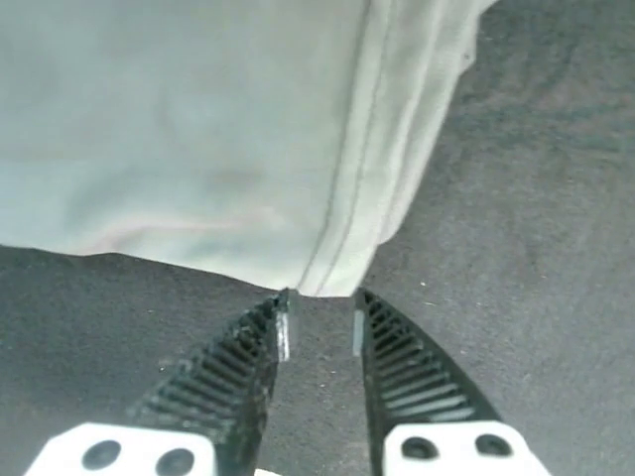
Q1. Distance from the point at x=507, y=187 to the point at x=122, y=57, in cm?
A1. 14.2 cm

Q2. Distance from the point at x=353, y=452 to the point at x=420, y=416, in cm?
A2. 16.6 cm

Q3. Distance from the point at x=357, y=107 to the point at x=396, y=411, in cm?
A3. 9.5 cm

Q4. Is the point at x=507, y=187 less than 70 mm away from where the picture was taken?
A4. no

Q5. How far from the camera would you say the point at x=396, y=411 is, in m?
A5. 0.087 m

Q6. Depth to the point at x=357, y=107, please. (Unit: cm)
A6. 14.4 cm

